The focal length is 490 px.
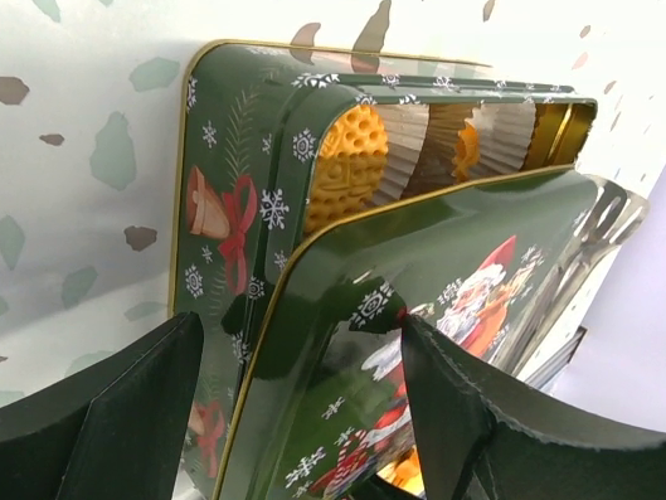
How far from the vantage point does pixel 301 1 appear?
0.148 m

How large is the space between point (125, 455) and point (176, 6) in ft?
0.346

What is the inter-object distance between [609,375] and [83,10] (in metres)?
0.914

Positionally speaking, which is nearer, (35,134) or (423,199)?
(35,134)

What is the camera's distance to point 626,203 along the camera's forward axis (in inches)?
17.00

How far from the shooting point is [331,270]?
109 mm

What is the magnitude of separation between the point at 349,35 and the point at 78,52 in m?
0.090

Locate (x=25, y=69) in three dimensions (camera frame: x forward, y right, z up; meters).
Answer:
(0.107, -0.069, 0.040)

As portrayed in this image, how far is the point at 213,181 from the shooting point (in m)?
0.134

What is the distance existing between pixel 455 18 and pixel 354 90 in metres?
0.118

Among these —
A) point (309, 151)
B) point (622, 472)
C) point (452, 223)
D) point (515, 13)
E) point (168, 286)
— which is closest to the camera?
point (622, 472)

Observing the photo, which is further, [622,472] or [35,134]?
[35,134]

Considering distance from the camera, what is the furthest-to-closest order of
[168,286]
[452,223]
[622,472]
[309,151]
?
[168,286] > [452,223] > [309,151] > [622,472]

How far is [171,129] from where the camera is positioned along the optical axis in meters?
0.139

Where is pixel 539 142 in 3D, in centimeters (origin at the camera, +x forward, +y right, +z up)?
(21.5, 9.1, 4.7)

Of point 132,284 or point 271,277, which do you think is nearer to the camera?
point 271,277

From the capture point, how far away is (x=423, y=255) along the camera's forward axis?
12.9 centimetres

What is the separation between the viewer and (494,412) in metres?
0.076

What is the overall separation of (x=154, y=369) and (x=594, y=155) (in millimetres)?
425

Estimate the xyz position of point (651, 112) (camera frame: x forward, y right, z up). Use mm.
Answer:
(479, 314, 135)

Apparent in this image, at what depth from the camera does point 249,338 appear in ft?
0.438

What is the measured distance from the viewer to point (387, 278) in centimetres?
12.3

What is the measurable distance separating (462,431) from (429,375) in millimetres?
25
